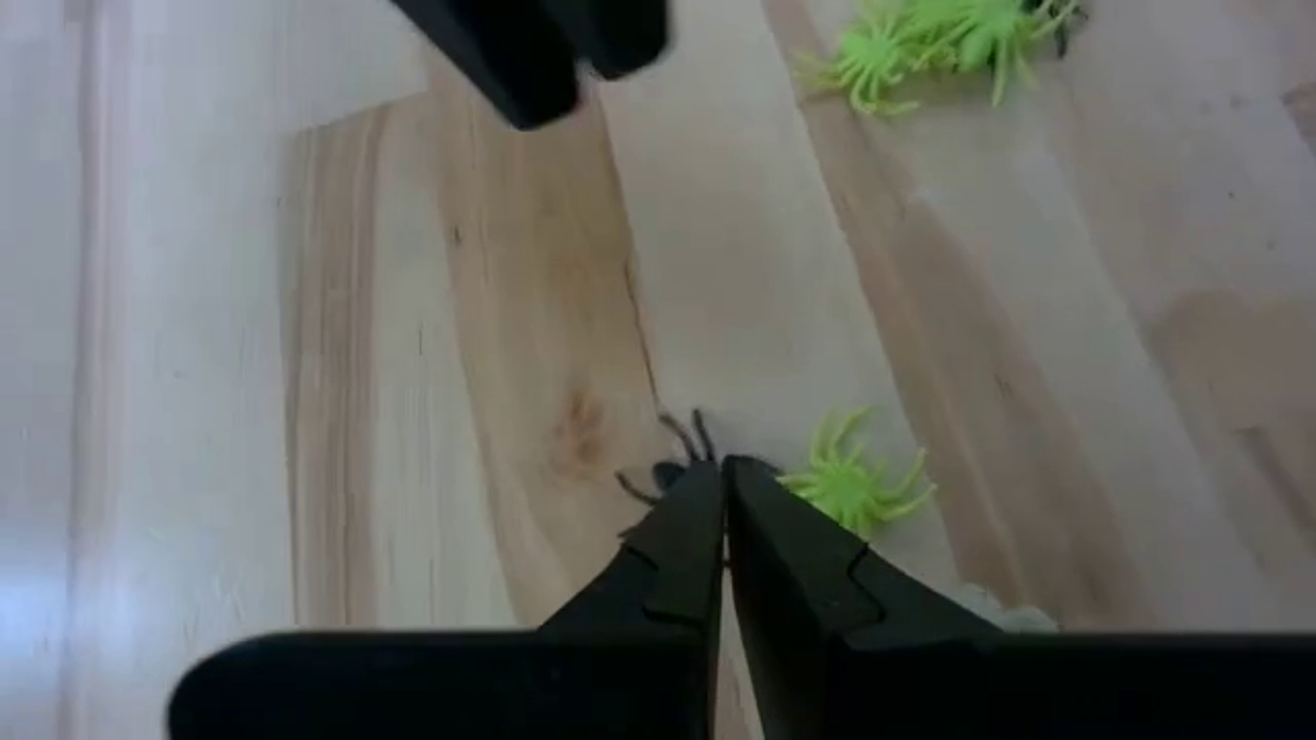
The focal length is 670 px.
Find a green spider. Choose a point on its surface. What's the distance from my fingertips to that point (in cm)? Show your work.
Where the fingertips would meet: pixel (725, 492), depth ≈ 11.0 cm
Green spider: pixel (844, 486), depth ≈ 12.4 cm
Ahead = object depth − fingertip depth = 12.4 − 11.0 = 1.4 cm
Right of the fingertips ≈ 2.4 cm
Down from the fingertips ≈ 0.2 cm
Total distance = √(ahead² + right² + down²) = √(1.4² + 2.4² + 0.2²) = 2.8 cm
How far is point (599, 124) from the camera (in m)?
0.156
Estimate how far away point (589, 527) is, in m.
0.132
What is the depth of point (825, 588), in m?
0.065
